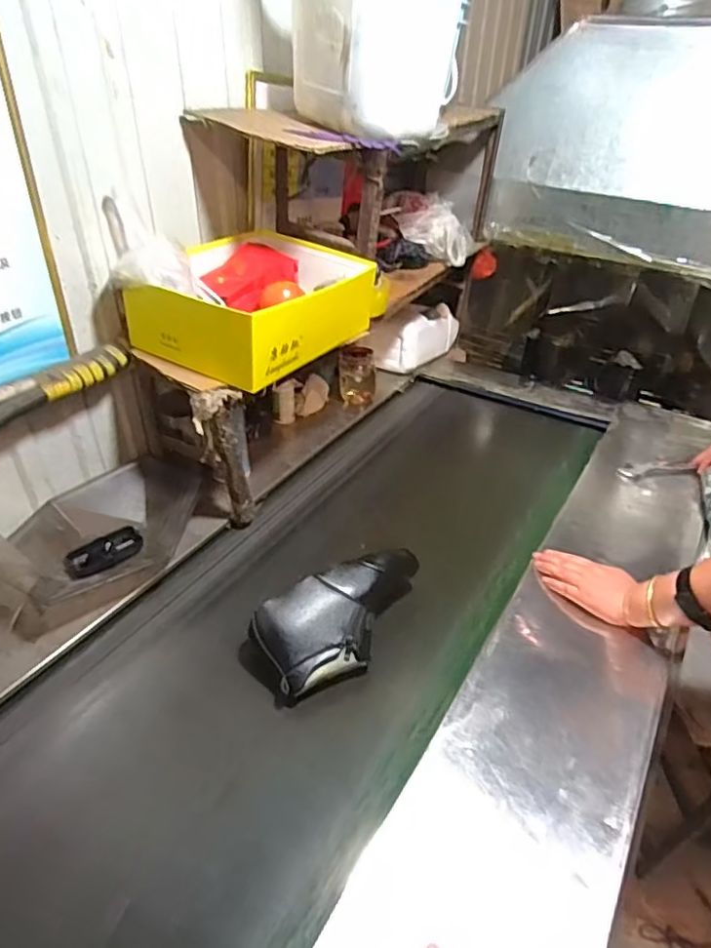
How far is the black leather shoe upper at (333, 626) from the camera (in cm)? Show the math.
Opposite edges: (248, 637), (417, 559)
True span ≈ 28.1 cm
Span in the image = √((417 - 248)² + (637 - 559)²) = 186 px
Focal length ≈ 600 px
Distance from the camera = focal length × true span / span in the image = 600 × 28.1 / 186 = 90.6 cm
